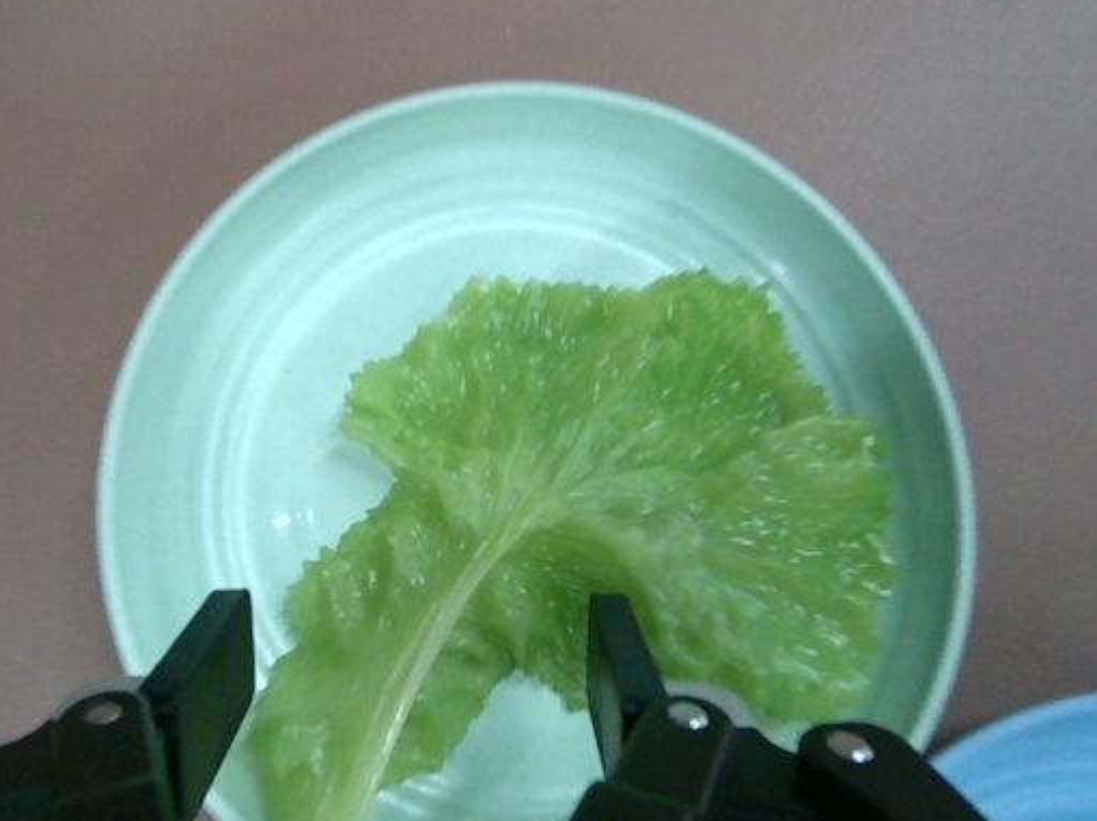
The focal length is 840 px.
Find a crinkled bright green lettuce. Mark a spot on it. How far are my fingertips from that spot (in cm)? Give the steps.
Where the fingertips would meet: at (417, 661), depth ≈ 16.4 cm
Crinkled bright green lettuce: at (580, 438), depth ≈ 19.4 cm
Ahead = object depth - fingertip depth = 19.4 - 16.4 = 3.0 cm
Right of the fingertips ≈ 3.6 cm
Down from the fingertips ≈ -4.1 cm
Total distance = √(ahead² + right² + down²) = √(3.0² + 3.6² + (-4.1)²) = 6.2 cm
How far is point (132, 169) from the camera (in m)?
0.240
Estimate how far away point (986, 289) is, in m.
0.241
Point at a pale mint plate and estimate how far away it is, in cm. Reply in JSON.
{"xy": [231, 475], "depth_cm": 20.0}
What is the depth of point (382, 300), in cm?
21.7
